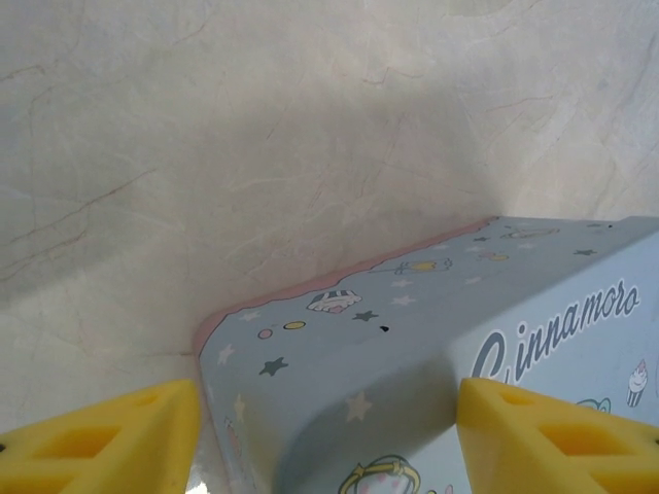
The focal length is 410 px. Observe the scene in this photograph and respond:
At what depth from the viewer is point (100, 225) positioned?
0.386 ft

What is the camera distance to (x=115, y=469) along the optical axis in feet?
0.191

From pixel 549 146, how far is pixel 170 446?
0.234 meters

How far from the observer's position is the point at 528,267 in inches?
4.86

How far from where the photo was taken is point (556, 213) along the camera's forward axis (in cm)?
23.5

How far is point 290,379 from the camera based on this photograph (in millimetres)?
82

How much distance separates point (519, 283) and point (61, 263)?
0.129 m

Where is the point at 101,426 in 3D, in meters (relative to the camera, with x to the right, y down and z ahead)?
(-0.039, 0.031, 0.070)

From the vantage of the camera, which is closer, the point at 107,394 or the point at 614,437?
the point at 614,437

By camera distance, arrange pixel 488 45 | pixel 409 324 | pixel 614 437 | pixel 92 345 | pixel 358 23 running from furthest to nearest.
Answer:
pixel 488 45 → pixel 358 23 → pixel 92 345 → pixel 409 324 → pixel 614 437

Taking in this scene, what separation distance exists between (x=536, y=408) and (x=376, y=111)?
12.4 cm

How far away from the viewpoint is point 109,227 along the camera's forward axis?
11.9 cm

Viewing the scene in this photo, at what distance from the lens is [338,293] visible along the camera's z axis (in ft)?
0.429

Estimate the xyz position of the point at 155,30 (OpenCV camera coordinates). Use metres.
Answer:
(-0.050, -0.065, 0.119)

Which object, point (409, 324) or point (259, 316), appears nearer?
point (409, 324)

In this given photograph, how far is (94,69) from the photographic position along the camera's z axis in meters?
0.112

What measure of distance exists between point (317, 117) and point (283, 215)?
0.039 metres
